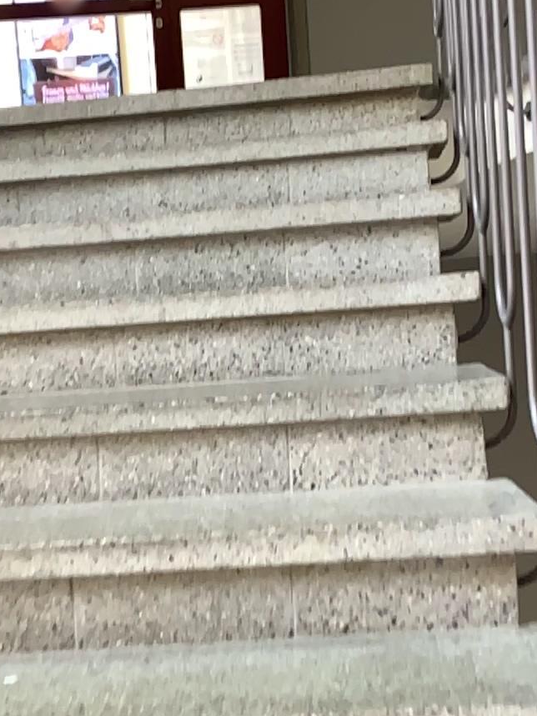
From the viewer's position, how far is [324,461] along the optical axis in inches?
80.7

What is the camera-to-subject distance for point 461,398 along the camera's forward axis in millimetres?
2164

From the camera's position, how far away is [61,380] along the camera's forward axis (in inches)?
88.8

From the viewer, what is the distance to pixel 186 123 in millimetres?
3192

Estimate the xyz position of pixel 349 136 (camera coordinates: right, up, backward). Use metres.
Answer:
(0.19, 0.51, -3.11)

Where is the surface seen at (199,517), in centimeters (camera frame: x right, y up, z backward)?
(-10, -22, -183)

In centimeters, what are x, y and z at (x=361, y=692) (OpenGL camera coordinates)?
(11, -40, -159)

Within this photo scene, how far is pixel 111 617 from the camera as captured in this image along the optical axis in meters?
1.82

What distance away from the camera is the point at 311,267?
256 cm

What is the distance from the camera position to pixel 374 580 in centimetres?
185

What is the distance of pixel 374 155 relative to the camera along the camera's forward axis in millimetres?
3034

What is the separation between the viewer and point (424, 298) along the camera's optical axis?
96.7 inches
